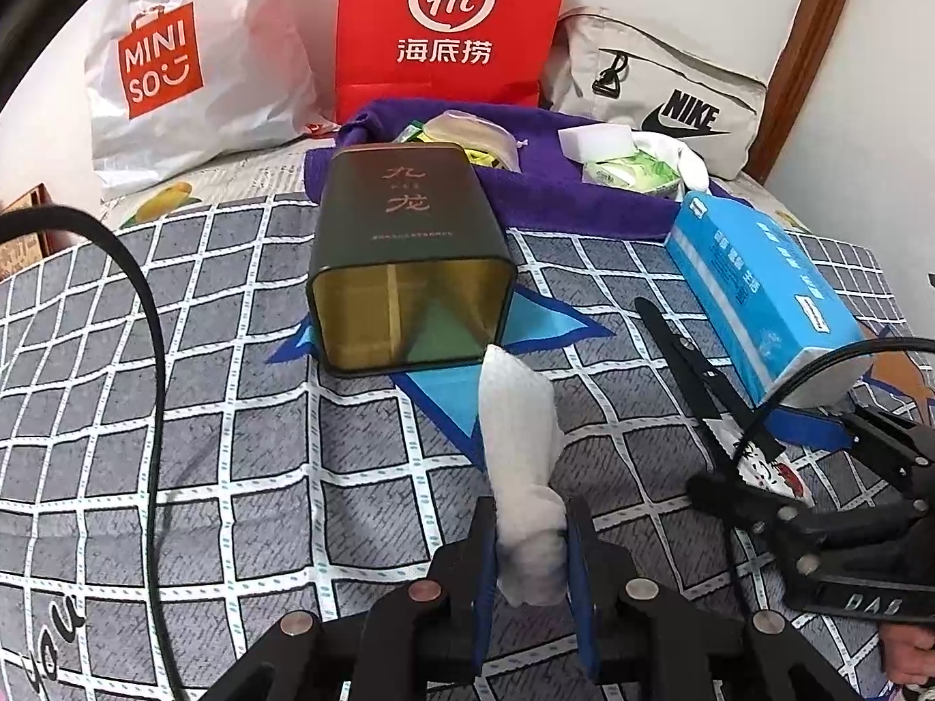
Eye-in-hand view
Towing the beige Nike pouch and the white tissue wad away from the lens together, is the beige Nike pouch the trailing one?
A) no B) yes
A
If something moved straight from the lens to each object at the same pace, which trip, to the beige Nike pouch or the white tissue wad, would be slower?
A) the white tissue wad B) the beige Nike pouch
B
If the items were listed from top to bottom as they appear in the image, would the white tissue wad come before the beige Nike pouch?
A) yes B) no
B
